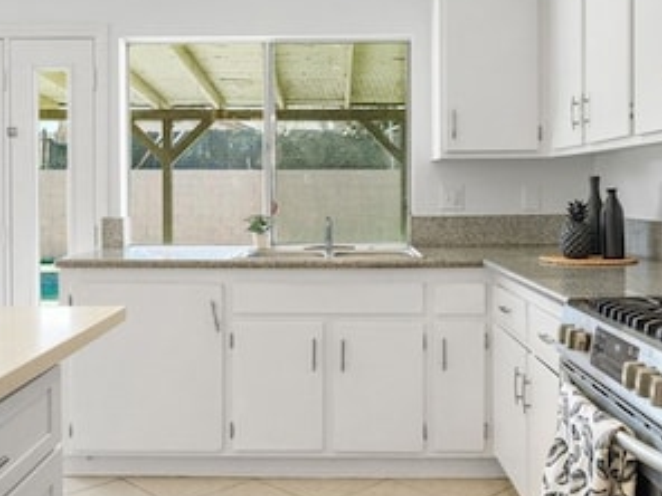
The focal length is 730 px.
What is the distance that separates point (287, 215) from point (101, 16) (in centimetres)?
138

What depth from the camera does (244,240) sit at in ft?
12.6

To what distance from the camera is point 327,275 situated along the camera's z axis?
316 cm

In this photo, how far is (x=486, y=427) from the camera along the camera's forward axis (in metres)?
3.19

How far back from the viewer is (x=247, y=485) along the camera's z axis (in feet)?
10.4

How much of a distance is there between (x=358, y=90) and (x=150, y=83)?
109 cm

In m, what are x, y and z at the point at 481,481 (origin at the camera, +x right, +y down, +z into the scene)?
(0.64, 0.99, 3.22)

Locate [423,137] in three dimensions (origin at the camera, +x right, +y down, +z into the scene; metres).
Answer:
(0.46, -0.56, 3.65)

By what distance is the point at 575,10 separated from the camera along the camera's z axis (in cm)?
284

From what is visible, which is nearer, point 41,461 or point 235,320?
point 41,461

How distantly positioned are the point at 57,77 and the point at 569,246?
261 centimetres

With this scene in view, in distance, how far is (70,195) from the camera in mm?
3698

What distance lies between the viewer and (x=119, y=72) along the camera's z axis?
3.64 metres

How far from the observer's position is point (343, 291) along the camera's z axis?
10.4ft

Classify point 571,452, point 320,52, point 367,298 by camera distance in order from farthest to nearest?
1. point 320,52
2. point 367,298
3. point 571,452

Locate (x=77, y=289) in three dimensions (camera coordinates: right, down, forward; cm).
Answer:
(-111, 17, 320)

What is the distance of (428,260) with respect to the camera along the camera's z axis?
312cm

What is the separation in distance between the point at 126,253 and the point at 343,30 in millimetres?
1538

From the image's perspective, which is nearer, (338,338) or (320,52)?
(338,338)

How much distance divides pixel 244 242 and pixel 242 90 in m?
0.80

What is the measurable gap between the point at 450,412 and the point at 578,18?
5.56 ft

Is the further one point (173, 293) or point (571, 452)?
point (173, 293)

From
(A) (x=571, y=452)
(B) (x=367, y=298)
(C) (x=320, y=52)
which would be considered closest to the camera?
(A) (x=571, y=452)
